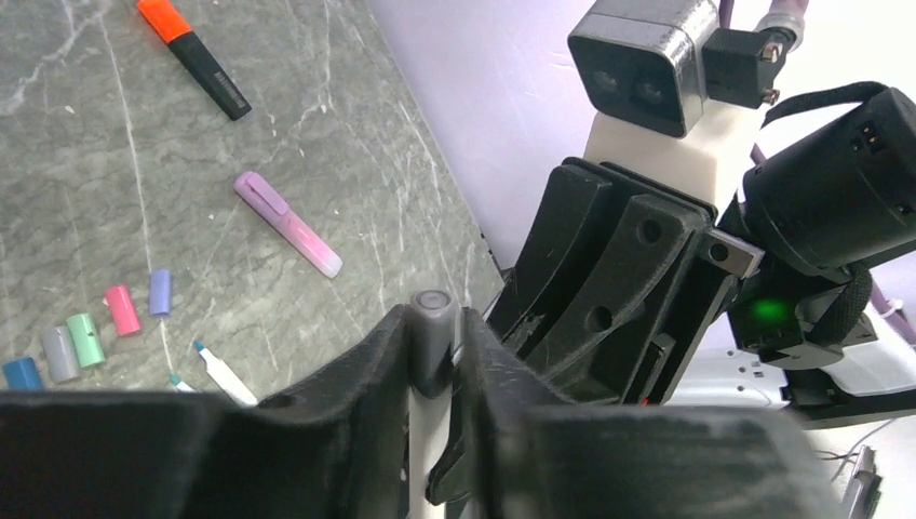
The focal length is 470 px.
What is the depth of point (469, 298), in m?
0.64
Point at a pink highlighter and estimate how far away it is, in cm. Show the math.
Pixel: (256, 191)
Edge pixels: (240, 176), (337, 273)
Size in pixels = sqrt((337 - 240)**2 + (273 - 176)**2) = 137 px
True size ~ 11.8 cm
Depth = focal length * true size / size in pixels = 470 * 11.8 / 137 = 40.5 cm
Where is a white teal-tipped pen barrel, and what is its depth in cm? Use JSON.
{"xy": [220, 373], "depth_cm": 32.9}
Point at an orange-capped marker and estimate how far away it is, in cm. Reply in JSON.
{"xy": [170, 24], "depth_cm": 36.7}
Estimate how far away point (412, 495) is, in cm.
14.5
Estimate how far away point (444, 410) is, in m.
0.14
